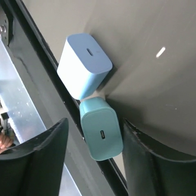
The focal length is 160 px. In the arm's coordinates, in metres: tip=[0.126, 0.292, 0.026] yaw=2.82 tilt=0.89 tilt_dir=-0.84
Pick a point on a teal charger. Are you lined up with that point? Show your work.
Teal charger: at (101, 130)
Going straight down, the gripper lands at: (108, 113)
Offset right in the image ≈ 0.019 m (measured in the arm's xy plane; from this camera angle, the point appears left of the landing spot)
Offset up in the image ≈ 0.005 m (measured in the arm's xy plane; from this camera angle, the point appears below the landing spot)
Image right, in the arm's axes = (cos(yaw), sin(yaw)) = (cos(2.82), sin(2.82)) = (-0.949, 0.316)
Image up, in the arm's axes = (-sin(yaw), cos(yaw)) = (-0.316, -0.949)
Move = offset right * image right + offset up * image up = 0.019 * (-0.949, 0.316) + 0.005 * (-0.316, -0.949) = (-0.020, 0.001) m
New position = tip + move = (0.126, 0.292) + (-0.020, 0.001) = (0.106, 0.293) m
Length of the move = sqrt((-0.020)^2 + 0.001^2) = 0.02002 m
Lined up (within 0.02 m)? 0.02002 >= 0.02, so no
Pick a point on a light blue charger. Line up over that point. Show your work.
Light blue charger: at (83, 65)
Going straight down, the gripper lands at: (108, 113)
Offset right in the image ≈ -0.002 m
Offset up in the image ≈ 0.053 m
Image right, in the arm's axes = (cos(yaw), sin(yaw)) = (cos(2.82), sin(2.82)) = (-0.949, 0.316)
Image up, in the arm's axes = (-sin(yaw), cos(yaw)) = (-0.316, -0.949)
Move = offset right * image right + offset up * image up = -0.002 * (-0.949, 0.316) + 0.053 * (-0.316, -0.949) = (-0.015, -0.051) m
New position = tip + move = (0.126, 0.292) + (-0.015, -0.051) = (0.111, 0.241) m
Length of the move = sqrt((-0.015)^2 + (-0.051)^2) = 0.053 m
Lined up before the move (within 0.02 m)? 0.053 >= 0.02, so no
